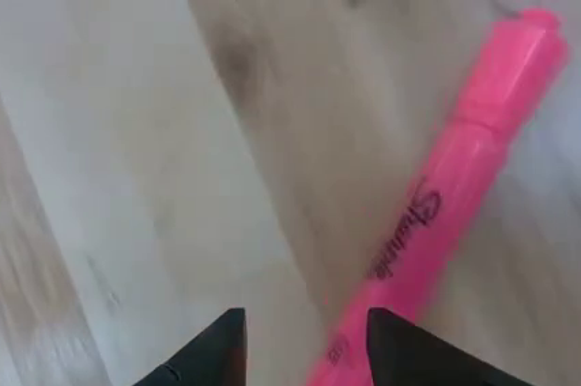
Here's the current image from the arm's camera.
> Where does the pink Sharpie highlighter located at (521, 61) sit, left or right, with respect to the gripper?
right
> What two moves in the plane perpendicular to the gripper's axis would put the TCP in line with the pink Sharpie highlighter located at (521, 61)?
0.051 meters to the right, then 0.060 meters up
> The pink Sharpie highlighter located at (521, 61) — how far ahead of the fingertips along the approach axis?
0.019 meters
